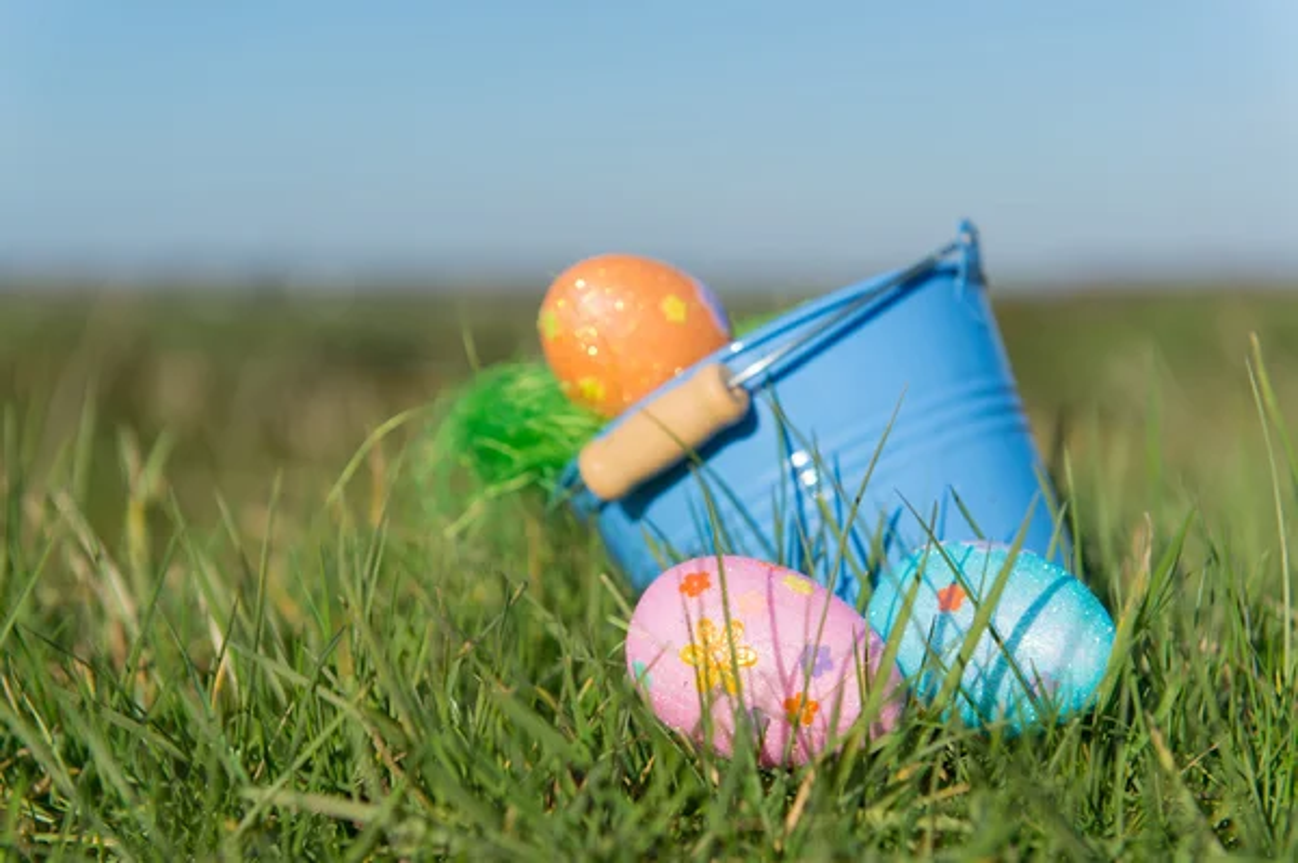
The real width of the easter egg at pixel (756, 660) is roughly 40 millimetres.
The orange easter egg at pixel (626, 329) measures 46 millimetres across.
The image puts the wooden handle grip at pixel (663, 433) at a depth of 471 millimetres.
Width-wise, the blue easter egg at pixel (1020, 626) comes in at 38 millimetres.
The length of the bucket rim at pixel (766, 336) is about 120 millimetres.
